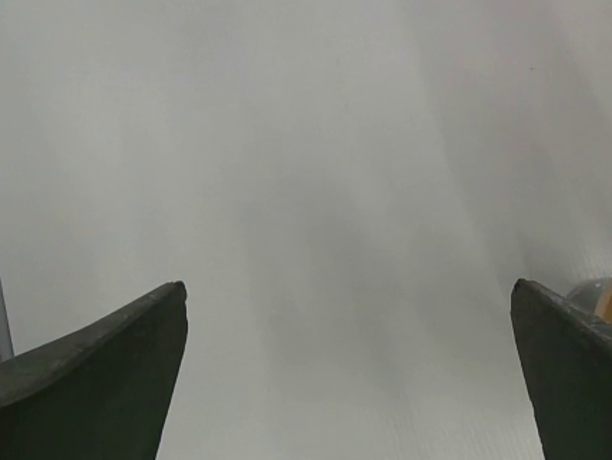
How far into the scene is point x=236, y=0, counting from the camera?
465 millimeters
Determine the distance from point x=278, y=192 to point x=601, y=16.
291 millimeters
Estimate the camera's range to point x=131, y=212.
444 millimeters
Straight-line distance, point x=131, y=212 to point x=236, y=0?
194 millimeters
how far away is point x=601, y=16 from the camera in this shot
418 millimeters
Please report the distance between the lens and point x=302, y=436.
396 millimeters
Depth estimate for point x=467, y=355, please.
388 millimeters
Looking at this photo, what's the depth of point x=547, y=50?
419 millimeters
